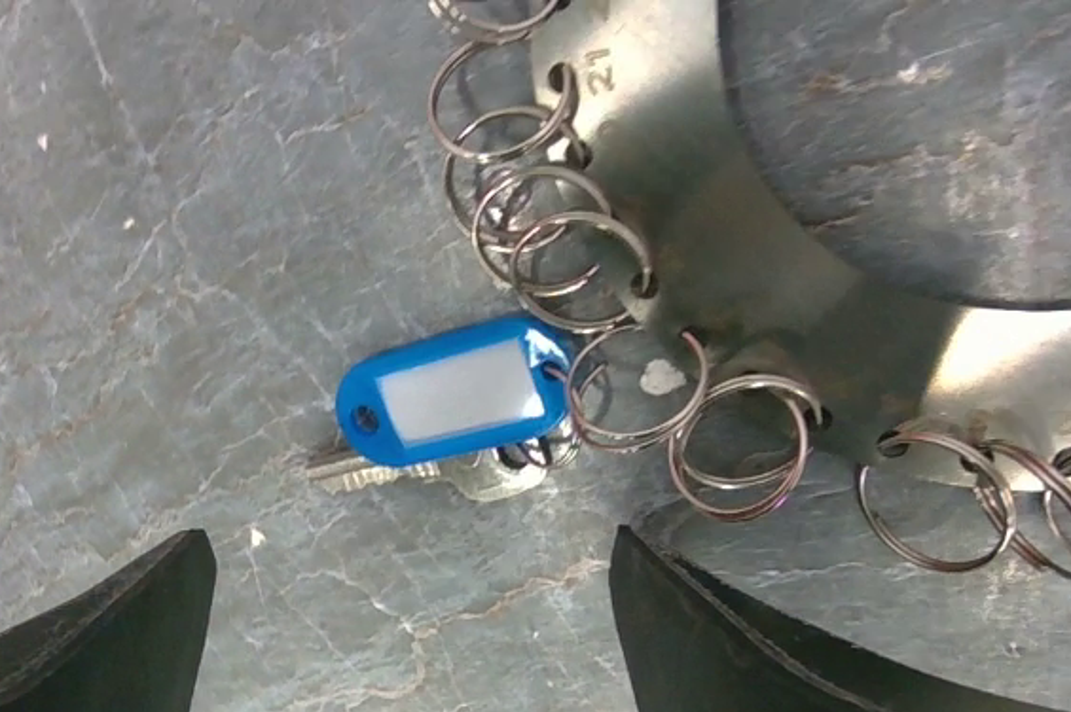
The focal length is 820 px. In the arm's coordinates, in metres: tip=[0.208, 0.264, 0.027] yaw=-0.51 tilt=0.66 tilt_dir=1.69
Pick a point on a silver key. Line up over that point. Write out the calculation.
Silver key: pixel (340, 472)
Spot straight below the gripper: (450, 512)
Offset right in the image ≈ -0.025 m
Offset up in the image ≈ 0.004 m
Image right, in the arm's axes = (cos(yaw), sin(yaw)) = (cos(-0.51), sin(-0.51)) = (0.873, -0.488)
Image up, in the arm's axes = (-sin(yaw), cos(yaw)) = (0.488, 0.873)
Move = offset right × image right + offset up × image up = -0.025 × (0.873, -0.488) + 0.004 × (0.488, 0.873) = (-0.020, 0.016) m
Goal = tip + move = (0.208, 0.264) + (-0.020, 0.016) = (0.188, 0.280) m
Distance to move = √((-0.020)² + 0.016²) = 0.026 m
Lined up before the move (within 0.02 m)? 0.026 ≥ 0.02, so no
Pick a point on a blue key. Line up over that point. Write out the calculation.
Blue key: pixel (452, 396)
Spot straight below the gripper: (450, 512)
Offset right in the image ≈ 0.002 m
Offset up in the image ≈ 0.027 m
Image right, in the arm's axes = (cos(yaw), sin(yaw)) = (cos(-0.51), sin(-0.51)) = (0.873, -0.488)
Image up, in the arm's axes = (-sin(yaw), cos(yaw)) = (0.488, 0.873)
Move = offset right × image right + offset up × image up = 0.002 × (0.873, -0.488) + 0.027 × (0.488, 0.873) = (0.015, 0.023) m
Goal = tip + move = (0.208, 0.264) + (0.015, 0.023) = (0.223, 0.287) m
Distance to move = √(0.015² + 0.023²) = 0.027 m
Lined up before the move (within 0.02 m)? 0.027 ≥ 0.02, so no
